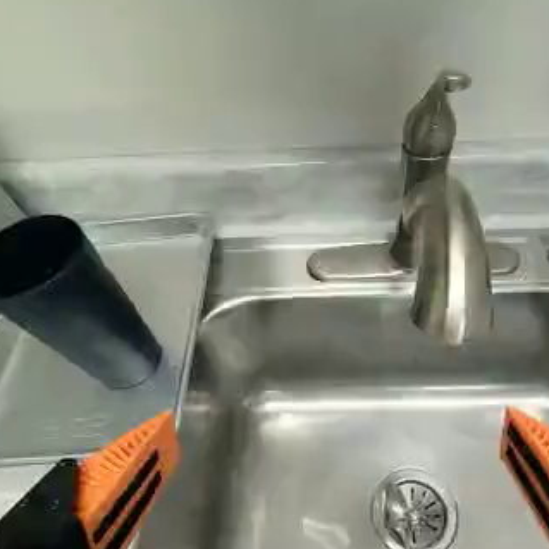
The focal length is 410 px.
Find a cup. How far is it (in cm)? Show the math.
Location: (81, 317)
Endpoints: (43, 340), (100, 263)
Size in the image = sqrt((100 - 43)^2 + (340 - 263)^2) = 96 px
Real size: about 7.7 cm
Depth = focal length * real size / size in the image = 410 * 7.7 / 96 = 32.9 cm
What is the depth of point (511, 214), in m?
0.545
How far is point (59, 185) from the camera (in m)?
0.516
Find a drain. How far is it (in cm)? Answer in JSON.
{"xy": [429, 513], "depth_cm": 54.9}
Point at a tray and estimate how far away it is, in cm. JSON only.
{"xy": [162, 248], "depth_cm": 55.1}
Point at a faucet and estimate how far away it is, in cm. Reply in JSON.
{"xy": [441, 240], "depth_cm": 25.6}
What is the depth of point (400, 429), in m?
0.608
